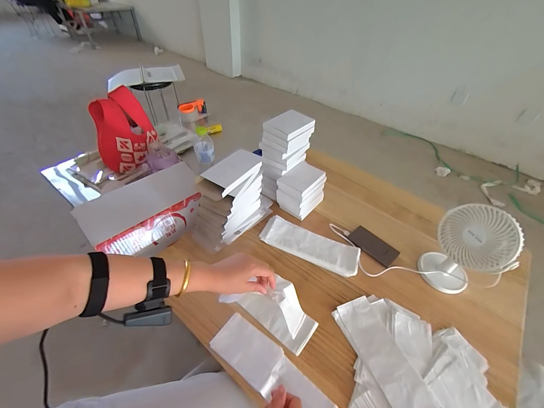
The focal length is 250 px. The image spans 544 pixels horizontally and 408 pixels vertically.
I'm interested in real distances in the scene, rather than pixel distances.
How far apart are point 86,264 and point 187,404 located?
0.981ft

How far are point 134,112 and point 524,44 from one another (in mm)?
2255

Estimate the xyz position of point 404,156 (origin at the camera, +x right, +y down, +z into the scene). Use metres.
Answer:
(0.999, -0.361, 1.887)

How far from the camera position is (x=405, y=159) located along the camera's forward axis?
1.860 meters

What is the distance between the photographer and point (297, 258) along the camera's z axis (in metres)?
0.664

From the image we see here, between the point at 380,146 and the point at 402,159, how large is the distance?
0.646 feet

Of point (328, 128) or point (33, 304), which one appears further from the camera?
point (328, 128)

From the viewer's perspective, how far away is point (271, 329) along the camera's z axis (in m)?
0.544

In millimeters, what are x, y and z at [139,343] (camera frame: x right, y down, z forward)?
(-535, 566, 1014)

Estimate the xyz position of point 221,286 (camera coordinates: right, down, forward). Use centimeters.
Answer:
(-9.3, 15.3, 46.3)

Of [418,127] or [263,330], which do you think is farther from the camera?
[418,127]

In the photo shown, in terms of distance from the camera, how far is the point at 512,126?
67.96 inches

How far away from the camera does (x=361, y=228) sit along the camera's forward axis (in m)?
0.742

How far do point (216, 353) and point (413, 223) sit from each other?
64.8 cm

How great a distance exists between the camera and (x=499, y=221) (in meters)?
0.516

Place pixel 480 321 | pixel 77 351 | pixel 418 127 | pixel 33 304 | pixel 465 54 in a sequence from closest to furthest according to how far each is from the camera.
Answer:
pixel 33 304, pixel 480 321, pixel 77 351, pixel 465 54, pixel 418 127

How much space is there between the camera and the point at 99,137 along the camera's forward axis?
89.6 centimetres

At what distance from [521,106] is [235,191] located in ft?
7.025

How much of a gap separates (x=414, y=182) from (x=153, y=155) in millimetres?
1621

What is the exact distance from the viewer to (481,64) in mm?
1690

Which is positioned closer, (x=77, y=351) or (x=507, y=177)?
(x=77, y=351)

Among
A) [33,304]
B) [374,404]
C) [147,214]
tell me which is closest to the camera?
[33,304]

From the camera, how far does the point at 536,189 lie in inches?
66.93
